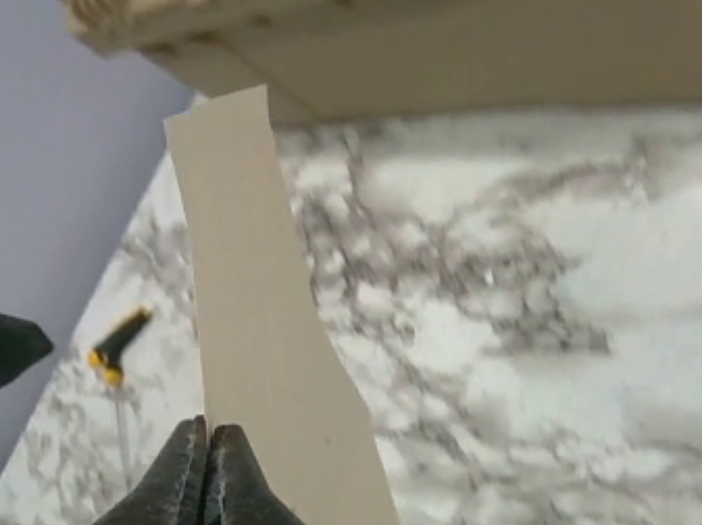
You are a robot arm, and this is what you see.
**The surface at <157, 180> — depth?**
Somewhere near 0.820 m.

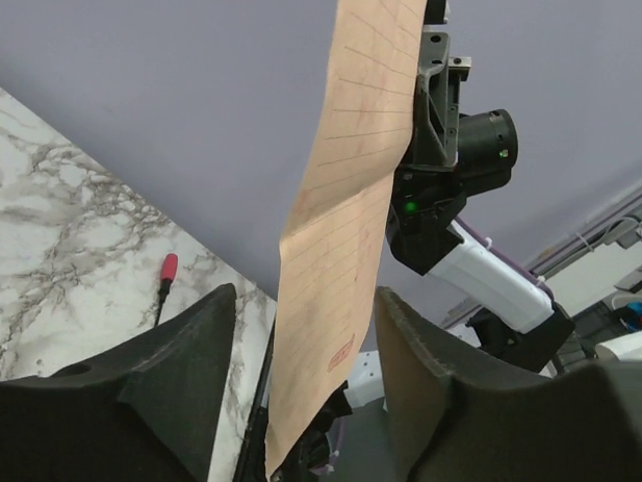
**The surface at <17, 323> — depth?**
Somewhere near 0.458 m.

